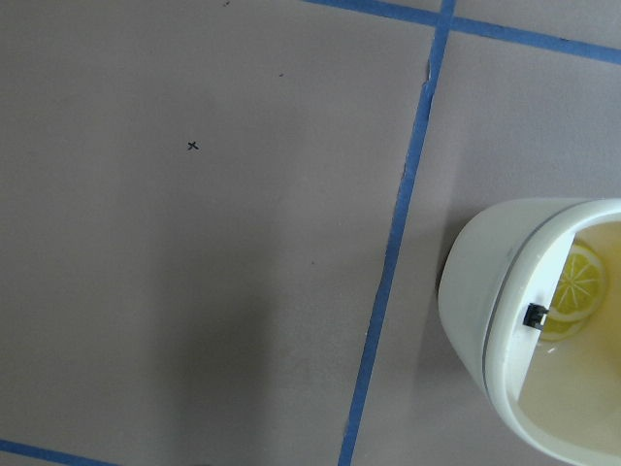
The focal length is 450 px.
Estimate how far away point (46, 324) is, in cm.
36.4
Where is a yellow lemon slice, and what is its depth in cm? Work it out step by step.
Pixel: (571, 290)
Opposite edges: (569, 321), (593, 254)
Span in pixels = √((593 − 569)² + (321 − 254)²) = 71 px
Physical span ≈ 5.4 cm
Depth = focal length × physical span ÷ span in pixels = 450 × 5.4 ÷ 71 = 34.2 cm
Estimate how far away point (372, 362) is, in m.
0.360
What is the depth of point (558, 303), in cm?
33.9
